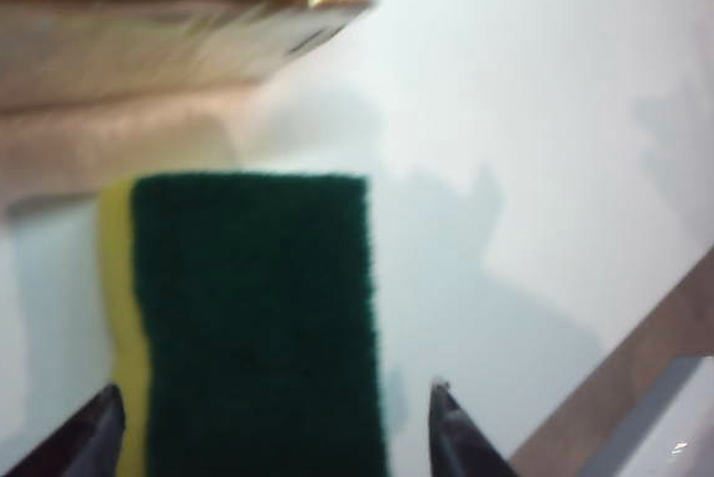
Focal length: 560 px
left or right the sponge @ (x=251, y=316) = left
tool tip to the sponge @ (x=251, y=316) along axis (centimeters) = 4.0
